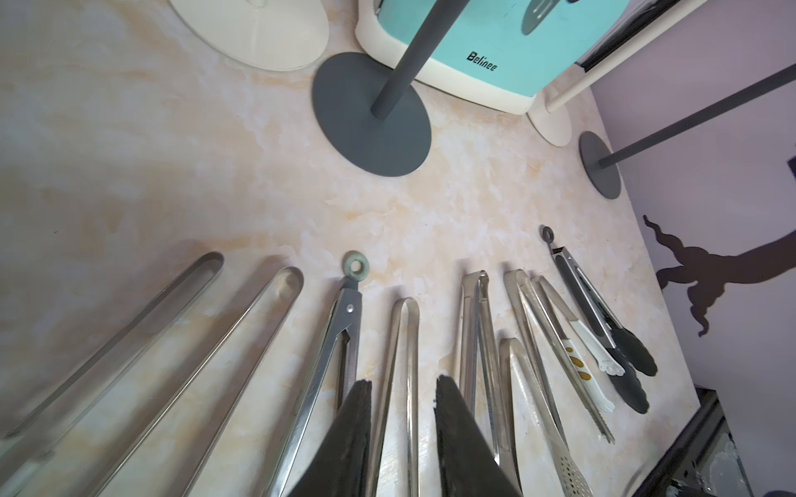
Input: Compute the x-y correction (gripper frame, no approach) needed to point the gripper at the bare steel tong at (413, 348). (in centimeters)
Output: 1.2 cm right; 10.8 cm down.
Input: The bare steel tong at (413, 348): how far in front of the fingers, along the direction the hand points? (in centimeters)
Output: 11.9 cm.
